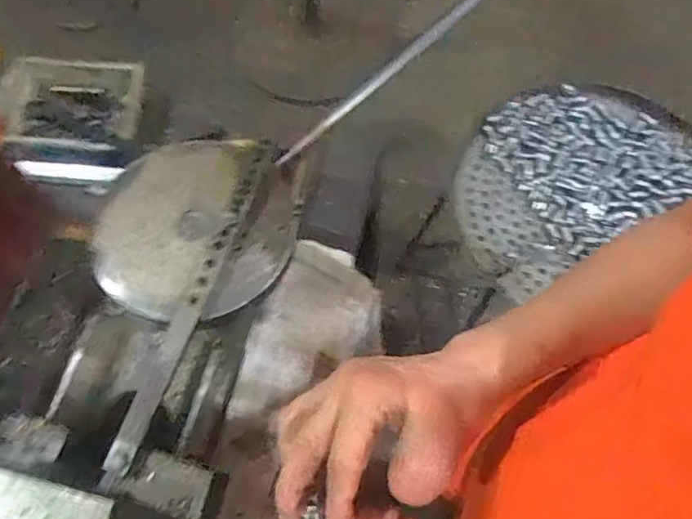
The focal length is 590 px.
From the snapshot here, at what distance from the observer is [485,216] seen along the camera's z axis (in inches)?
32.95

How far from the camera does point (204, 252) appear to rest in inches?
21.54

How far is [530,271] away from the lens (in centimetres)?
79.6

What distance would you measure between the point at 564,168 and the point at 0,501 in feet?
2.556

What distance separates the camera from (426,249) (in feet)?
4.720

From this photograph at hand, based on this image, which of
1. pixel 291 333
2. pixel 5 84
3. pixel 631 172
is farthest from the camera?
pixel 631 172

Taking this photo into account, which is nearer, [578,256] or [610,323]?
[610,323]

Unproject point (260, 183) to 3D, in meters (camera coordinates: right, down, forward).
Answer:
(-0.083, -0.074, 0.580)

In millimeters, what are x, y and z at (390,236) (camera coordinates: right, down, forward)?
(108, -56, 1444)

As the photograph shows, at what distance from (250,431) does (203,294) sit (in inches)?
6.45

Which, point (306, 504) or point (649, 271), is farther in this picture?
point (649, 271)

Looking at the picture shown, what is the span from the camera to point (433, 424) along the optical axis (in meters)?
0.291

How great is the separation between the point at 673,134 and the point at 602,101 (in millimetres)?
112

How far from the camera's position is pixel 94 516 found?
0.420 meters

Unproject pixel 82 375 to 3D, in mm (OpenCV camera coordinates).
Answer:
(-237, 105, 537)

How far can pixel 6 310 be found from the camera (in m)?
0.653

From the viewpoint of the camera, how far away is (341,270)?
69.2cm

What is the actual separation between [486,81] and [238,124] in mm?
794

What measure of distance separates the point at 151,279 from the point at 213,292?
0.196 ft

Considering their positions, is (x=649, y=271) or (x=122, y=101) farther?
(x=122, y=101)

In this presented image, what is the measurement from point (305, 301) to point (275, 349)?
0.209 ft

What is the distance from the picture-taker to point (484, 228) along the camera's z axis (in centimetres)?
83.0

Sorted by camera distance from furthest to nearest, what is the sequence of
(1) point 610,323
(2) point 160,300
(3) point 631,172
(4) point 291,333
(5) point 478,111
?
(5) point 478,111, (3) point 631,172, (4) point 291,333, (2) point 160,300, (1) point 610,323
